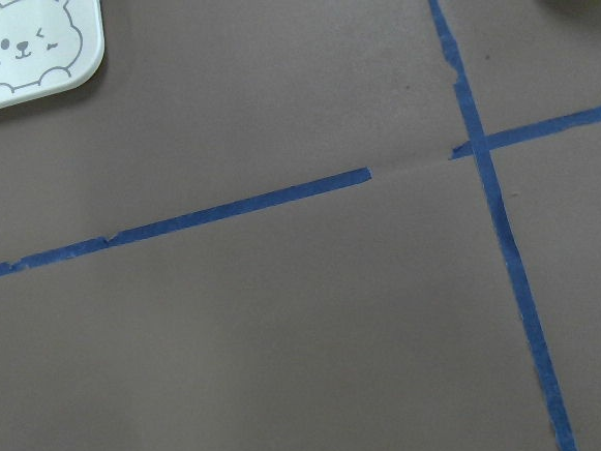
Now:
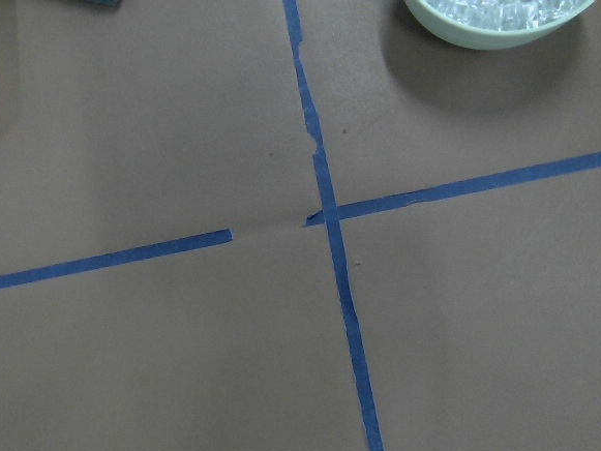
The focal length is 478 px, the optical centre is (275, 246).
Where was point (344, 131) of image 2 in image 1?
[488, 57]
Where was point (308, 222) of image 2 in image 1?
[455, 155]
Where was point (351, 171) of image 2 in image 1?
[498, 97]
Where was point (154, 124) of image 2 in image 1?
[278, 65]
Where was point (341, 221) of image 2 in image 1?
[492, 151]
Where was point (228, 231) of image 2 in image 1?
[366, 169]
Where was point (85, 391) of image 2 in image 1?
[221, 345]
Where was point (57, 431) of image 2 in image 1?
[193, 389]
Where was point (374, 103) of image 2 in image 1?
[519, 26]
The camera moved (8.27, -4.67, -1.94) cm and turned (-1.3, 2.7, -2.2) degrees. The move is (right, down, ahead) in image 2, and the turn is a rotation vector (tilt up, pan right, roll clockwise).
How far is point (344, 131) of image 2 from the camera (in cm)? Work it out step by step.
Same point in image 1: (488, 57)
Lens distortion: small
With the camera's turn undone = (488, 57) rotated by (1.3, -2.7, 2.2) degrees = (470, 56)
Parallax in x = 470 - 344 = 126 px
Pixels from centre = 470 - 275 = 195 px
Depth = (focal length * move right - pixels from centre * move ahead) / parallax = (478 * 8.27 - 195 * (-1.94)) / 126 = (3953.06 - (-378.3)) / 126 = 4331.36 / 126 = 34.4 cm
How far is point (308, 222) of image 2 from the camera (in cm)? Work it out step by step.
Same point in image 1: (455, 155)
Lens distortion: small
With the camera's turn undone = (455, 155) rotated by (1.3, -2.7, 2.2) degrees = (434, 152)
Parallax in x = 434 - 308 = 126 px
Pixels from centre = 434 - 275 = 159 px
Depth = (focal length * move right - pixels from centre * move ahead) / parallax = (478 * 8.27 - 159 * (-1.94)) / 126 = (3953.06 - (-308.46)) / 126 = 4261.52 / 126 = 33.8 cm
